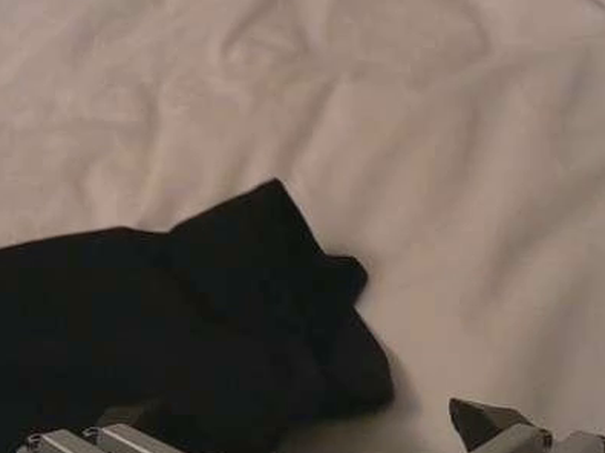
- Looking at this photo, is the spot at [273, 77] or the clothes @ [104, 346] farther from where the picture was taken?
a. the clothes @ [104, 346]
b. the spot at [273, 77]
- b
